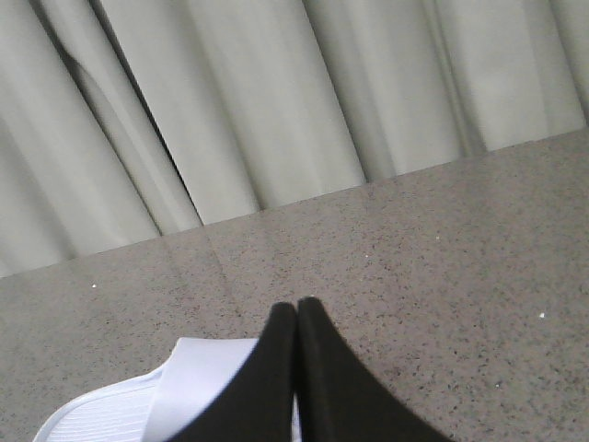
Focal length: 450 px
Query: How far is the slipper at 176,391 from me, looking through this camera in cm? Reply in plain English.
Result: It's roughly 28.1 centimetres from the lens.
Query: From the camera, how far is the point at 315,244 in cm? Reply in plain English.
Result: I'd estimate 52.8 centimetres.
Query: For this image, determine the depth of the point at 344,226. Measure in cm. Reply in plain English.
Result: Maybe 54.6 centimetres.
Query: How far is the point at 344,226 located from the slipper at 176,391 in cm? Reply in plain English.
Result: That's roughly 31.0 centimetres.
